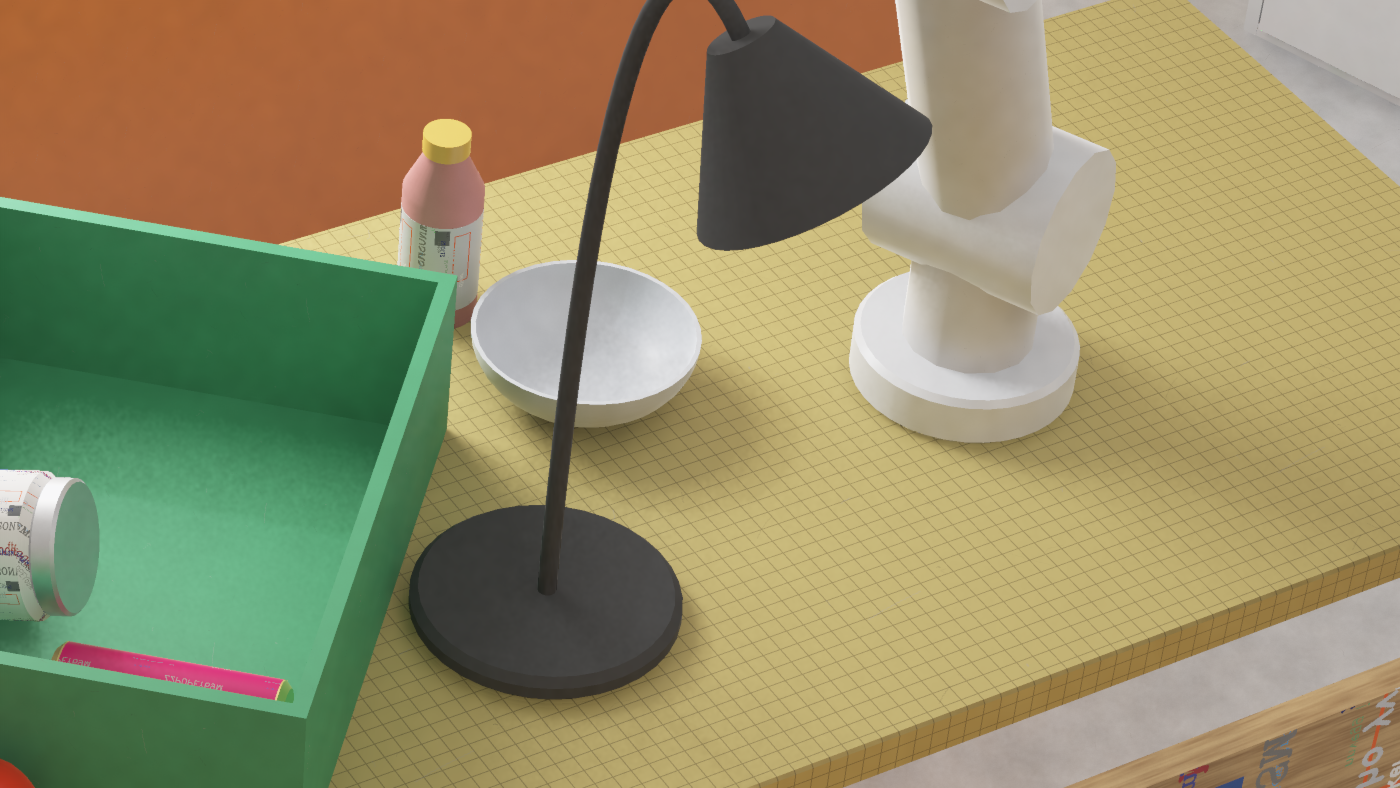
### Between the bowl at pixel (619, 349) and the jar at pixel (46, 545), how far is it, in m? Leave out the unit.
0.5

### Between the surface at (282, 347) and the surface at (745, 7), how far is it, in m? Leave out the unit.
0.8

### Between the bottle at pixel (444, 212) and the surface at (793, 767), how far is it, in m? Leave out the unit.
0.4

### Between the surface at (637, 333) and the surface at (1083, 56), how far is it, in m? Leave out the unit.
0.5

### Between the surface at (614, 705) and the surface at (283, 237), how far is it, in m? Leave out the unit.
0.8

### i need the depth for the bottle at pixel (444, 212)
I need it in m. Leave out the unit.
2.9

